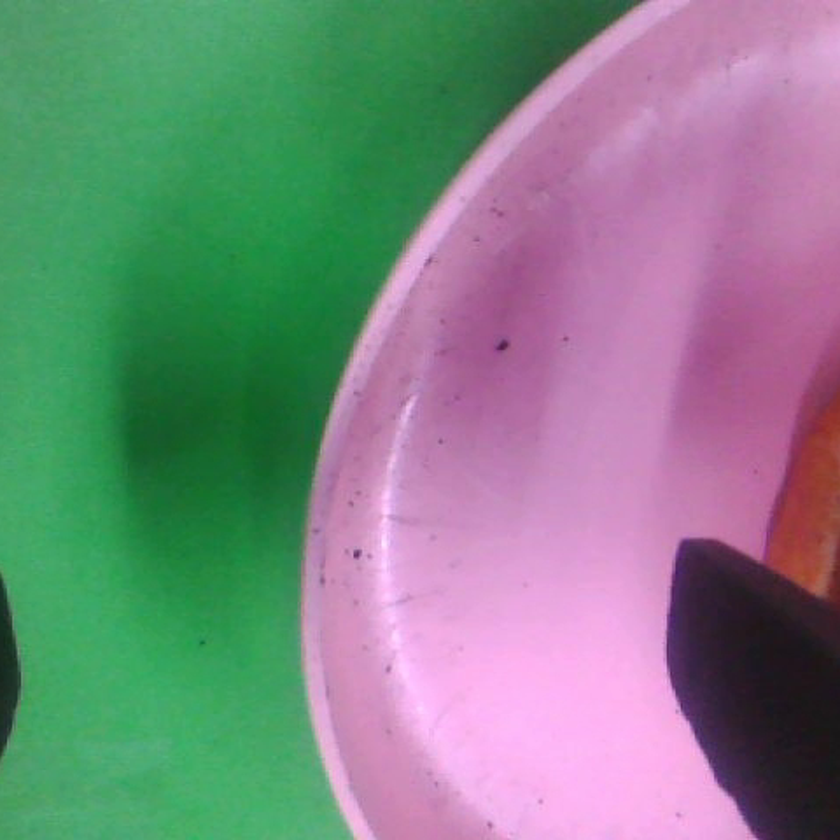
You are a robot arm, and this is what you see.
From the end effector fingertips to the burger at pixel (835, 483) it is 9.5 cm.
